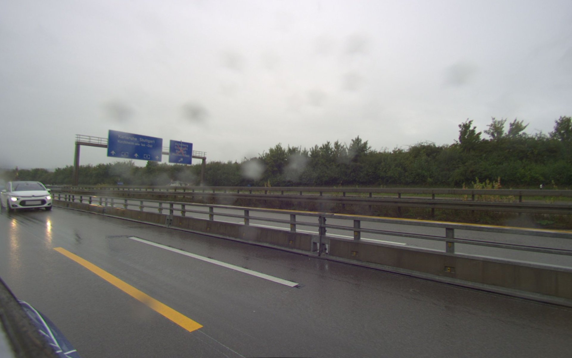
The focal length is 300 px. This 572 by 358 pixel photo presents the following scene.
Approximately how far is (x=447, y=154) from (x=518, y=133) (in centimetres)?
689

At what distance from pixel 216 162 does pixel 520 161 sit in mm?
59938

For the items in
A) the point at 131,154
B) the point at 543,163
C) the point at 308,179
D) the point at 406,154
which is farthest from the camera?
the point at 131,154

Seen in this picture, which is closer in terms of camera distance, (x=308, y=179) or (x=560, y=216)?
(x=560, y=216)

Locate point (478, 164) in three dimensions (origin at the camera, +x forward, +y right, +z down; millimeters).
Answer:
(31819, 21069, -1392)

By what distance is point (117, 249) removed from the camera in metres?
48.7

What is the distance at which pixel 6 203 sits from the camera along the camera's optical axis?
1581 cm

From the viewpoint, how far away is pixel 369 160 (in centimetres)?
3995

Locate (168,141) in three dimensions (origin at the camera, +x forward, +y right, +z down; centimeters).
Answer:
(5647, -2150, -670)

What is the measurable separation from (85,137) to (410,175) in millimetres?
47380

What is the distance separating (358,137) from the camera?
1694 inches

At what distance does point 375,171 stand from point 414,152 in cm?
521

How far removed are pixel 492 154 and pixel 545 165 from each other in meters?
4.61

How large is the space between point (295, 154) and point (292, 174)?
133 inches

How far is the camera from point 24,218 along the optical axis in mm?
16074

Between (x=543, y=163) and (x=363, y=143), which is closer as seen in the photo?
(x=543, y=163)

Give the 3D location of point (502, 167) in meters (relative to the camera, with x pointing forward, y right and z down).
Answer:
(30.43, 22.65, -1.05)

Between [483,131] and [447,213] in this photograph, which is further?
[483,131]

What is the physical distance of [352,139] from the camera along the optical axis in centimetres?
4325

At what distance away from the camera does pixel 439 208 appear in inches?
468

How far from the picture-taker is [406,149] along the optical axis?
40.2 m

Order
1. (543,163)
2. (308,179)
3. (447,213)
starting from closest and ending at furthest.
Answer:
(447,213), (543,163), (308,179)

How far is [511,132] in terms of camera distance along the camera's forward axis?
31148 mm
